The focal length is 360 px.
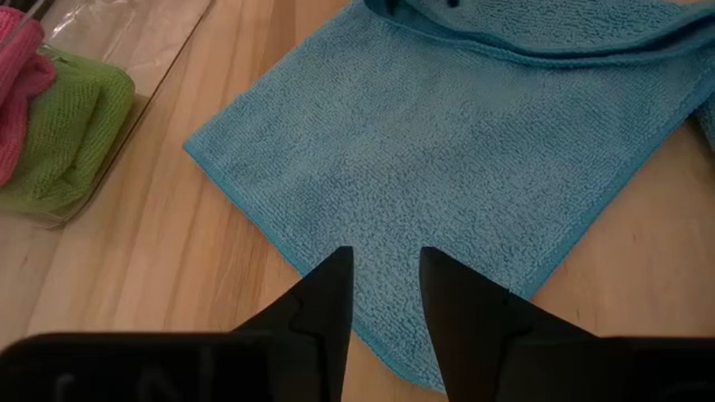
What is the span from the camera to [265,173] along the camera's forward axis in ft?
0.687

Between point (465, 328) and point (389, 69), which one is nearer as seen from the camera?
point (465, 328)

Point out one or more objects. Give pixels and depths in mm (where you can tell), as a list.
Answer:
- clear plastic tray [123, 61]
- sky-blue microfiber towel [448, 145]: 191 mm

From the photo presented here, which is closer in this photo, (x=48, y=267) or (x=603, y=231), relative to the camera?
(x=603, y=231)

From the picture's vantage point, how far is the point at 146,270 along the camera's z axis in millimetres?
201

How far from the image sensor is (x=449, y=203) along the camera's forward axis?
7.04 inches

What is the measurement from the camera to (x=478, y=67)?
20.2cm

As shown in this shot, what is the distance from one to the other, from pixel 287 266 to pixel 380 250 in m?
0.048

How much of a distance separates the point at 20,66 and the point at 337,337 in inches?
9.32

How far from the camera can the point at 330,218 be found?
0.624 ft

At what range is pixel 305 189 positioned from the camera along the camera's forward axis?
20.0 cm

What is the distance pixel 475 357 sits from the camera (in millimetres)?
70

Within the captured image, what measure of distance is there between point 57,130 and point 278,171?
0.135 meters

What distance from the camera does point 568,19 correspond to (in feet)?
0.620

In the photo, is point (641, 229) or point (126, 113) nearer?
point (641, 229)

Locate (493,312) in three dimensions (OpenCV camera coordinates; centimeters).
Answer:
(2.4, 2.0, 6.6)

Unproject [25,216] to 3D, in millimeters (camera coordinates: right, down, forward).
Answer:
(-222, 8, 237)

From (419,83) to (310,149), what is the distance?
0.075 m
